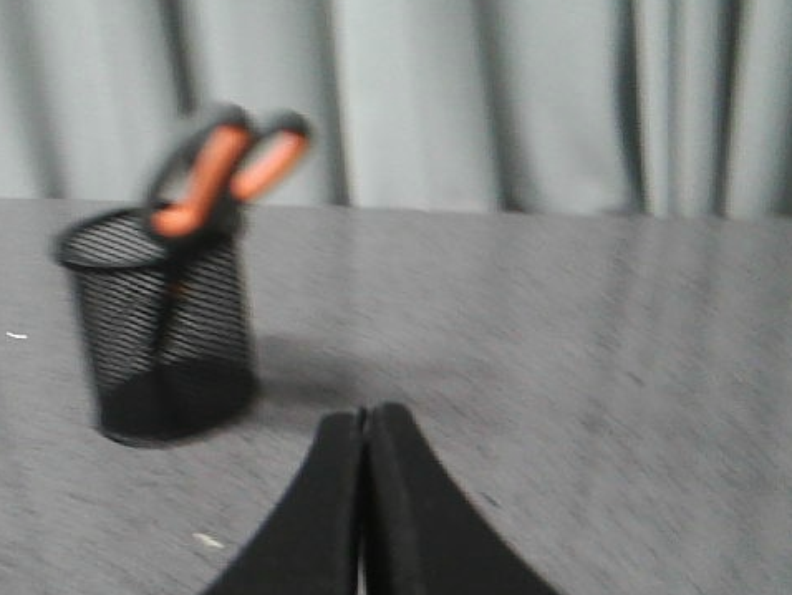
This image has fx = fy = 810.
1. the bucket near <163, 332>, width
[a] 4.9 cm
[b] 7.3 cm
[b] 7.3 cm
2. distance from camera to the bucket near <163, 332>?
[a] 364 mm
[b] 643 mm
[a] 364 mm
